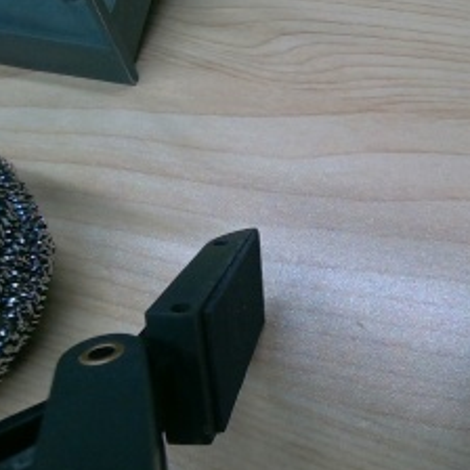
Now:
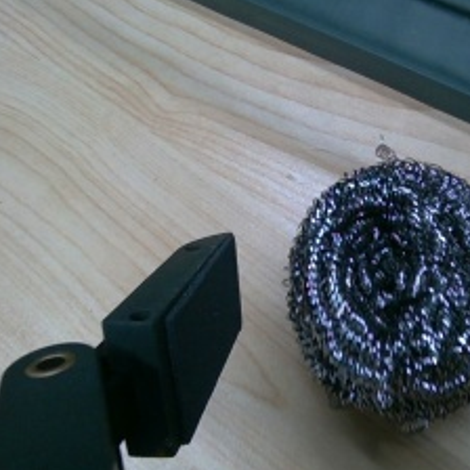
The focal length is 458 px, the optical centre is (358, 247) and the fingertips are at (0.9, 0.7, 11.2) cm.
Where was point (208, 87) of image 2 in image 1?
out of view
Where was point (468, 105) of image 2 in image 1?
[64, 56]
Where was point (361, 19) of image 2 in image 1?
out of view
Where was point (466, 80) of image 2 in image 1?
[43, 25]
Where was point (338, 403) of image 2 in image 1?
out of view
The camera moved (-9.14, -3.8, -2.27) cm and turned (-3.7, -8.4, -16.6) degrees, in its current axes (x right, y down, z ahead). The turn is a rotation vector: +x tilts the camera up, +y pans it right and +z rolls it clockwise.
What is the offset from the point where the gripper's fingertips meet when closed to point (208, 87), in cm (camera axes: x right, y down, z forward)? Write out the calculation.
In image 1: out of view, so can't triangulate
Depth ≈ 18.3 cm
Right of the camera = (x - centre x) * depth / focal length = (208 - 358) * 18.3 / 458 = -6.0 cm
Down from the camera = (y - centre y) * depth / focal length = (87 - 247) * 18.3 / 458 = -6.4 cm
From the fingertips = (right, down, depth) - fingertips = (-6.0, -6.4, 18.3) - (0.9, 0.7, 11.2) = (-6.9, -7.1, 7.1) cm
Between the fingers? no
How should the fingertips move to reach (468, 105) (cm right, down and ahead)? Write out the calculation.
In image 1: (64, 56)
Lens distortion: small
Corrected for the turn = (64, 56) rotated by (3.7, 8.4, 16.6) degrees = (209, -29)
Shift in x = 209 - 468 = -259 px
Pixels from centre = 209 - 358 = -149 px
Depth = (focal length * move right - pixels from centre * move ahead) / shift = (458 * (-9.14) - (-149) * (-2.27)) / (-259) = (-4186.12 - 338.23) / (-259) = -4524.35 / (-259) = 17.5 cm
Right of the camera = (x - centre x) * depth / focal length = (468 - 358) * 17.5 / 458 = 4.2 cm
Down from the camera = (y - centre y) * depth / focal length = (105 - 247) * 17.5 / 458 = -5.4 cm
From the fingertips = (right, down, depth) - fingertips = (4.2, -5.4, 17.5) - (0.9, 0.7, 11.2) = (3.3, -6.1, 6.3) cm
Between the fingers? no
